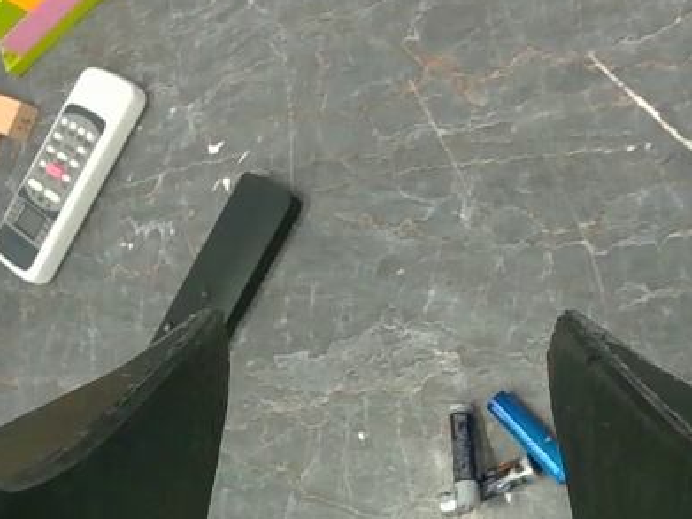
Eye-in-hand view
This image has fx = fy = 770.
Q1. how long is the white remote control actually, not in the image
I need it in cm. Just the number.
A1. 13.2

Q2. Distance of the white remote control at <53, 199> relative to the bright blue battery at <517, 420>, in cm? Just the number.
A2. 30.9

